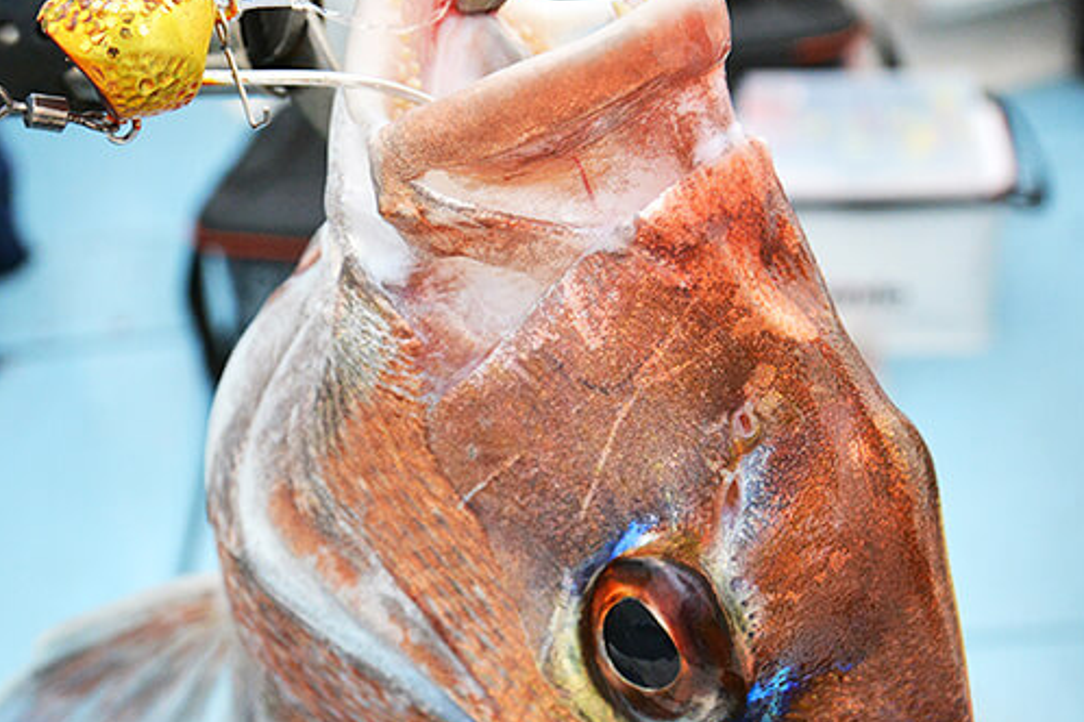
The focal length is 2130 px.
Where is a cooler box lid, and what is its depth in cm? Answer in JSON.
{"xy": [880, 138], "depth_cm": 240.1}
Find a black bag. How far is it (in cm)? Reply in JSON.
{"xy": [255, 229], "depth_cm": 218.8}
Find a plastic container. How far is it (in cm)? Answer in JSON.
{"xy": [893, 196], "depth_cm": 231.8}
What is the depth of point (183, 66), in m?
0.886
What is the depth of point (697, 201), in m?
0.903
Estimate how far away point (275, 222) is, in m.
2.183
